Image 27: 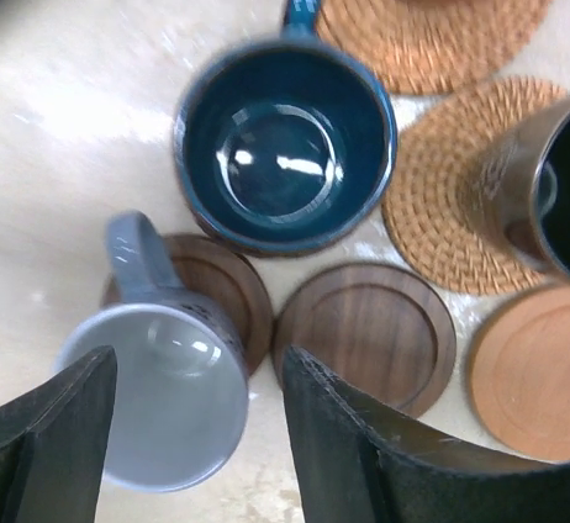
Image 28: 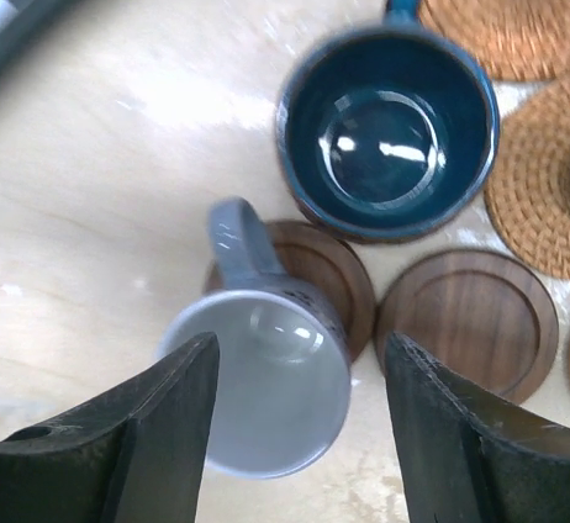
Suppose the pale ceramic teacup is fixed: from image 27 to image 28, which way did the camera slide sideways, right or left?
left

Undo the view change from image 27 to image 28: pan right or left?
right

